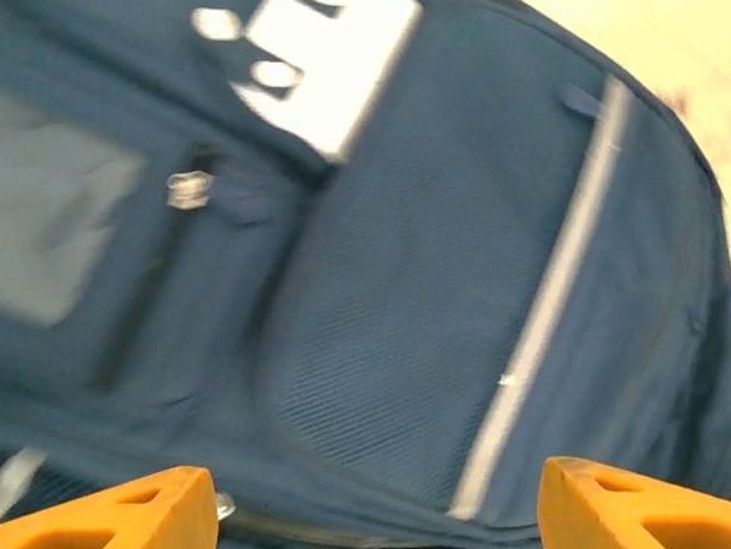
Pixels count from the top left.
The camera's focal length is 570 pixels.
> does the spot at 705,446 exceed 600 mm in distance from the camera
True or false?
false
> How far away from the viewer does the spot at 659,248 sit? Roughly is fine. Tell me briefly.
Its depth is about 274 mm.
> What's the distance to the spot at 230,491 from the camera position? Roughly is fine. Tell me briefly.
220 mm.
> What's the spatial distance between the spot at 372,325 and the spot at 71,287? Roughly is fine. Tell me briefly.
~119 mm
